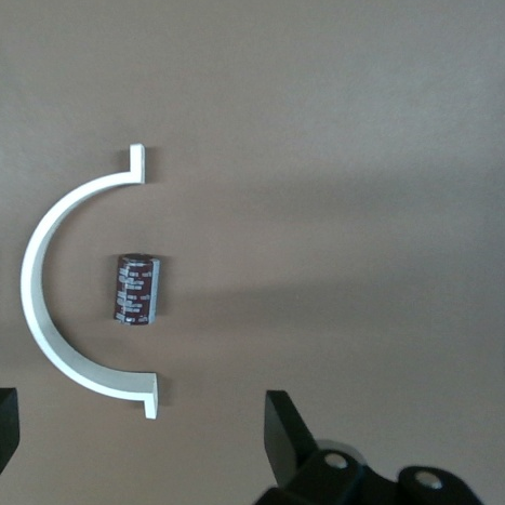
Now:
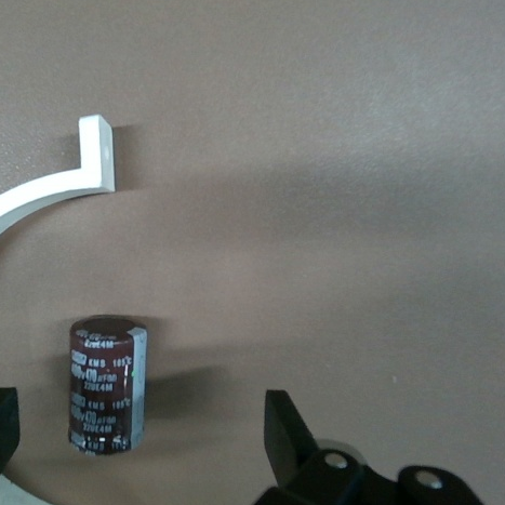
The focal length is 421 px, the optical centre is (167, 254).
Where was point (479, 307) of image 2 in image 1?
[345, 257]
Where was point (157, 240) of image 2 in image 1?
[167, 212]
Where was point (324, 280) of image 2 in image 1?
[259, 238]
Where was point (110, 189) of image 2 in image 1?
[142, 182]
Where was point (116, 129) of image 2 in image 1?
[147, 149]
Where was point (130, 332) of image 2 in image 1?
[151, 260]
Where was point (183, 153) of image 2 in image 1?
[183, 163]
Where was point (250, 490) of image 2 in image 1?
[213, 359]
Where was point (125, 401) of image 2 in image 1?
[147, 296]
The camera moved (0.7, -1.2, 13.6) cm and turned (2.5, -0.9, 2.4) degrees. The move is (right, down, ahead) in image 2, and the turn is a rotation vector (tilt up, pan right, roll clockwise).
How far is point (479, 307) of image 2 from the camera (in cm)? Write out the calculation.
Match in image 1: (345, 257)
Lens distortion: small
Without the rotation = (345, 257) rotated by (-2.5, 0.9, -2.4) degrees = (353, 268)
Parallax in x = 353 − 479 = -126 px
Pixels from centre = 353 − 167 = 186 px
Depth = (focal length × move right − pixels from centre × move ahead) / parallax = (421 × 0.7 − 186 × 13.6) / (-126) = (294.7 − 2529.6) / (-126) = -2234.9 / (-126) = 17.7 cm
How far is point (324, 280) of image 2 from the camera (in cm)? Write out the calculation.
Match in image 1: (259, 238)
Lens distortion: small
Without the rotation = (259, 238) rotated by (-2.5, 0.9, -2.4) degrees = (265, 252)
Parallax in x = 265 − 324 = -59 px
Pixels from centre = 265 − 167 = 98 px
Depth = (focal length × move right − pixels from centre × move ahead) / parallax = (421 × 0.7 − 98 × 13.6) / (-59) = (294.7 − 1332.8) / (-59) = -1038.1 / (-59) = 17.6 cm
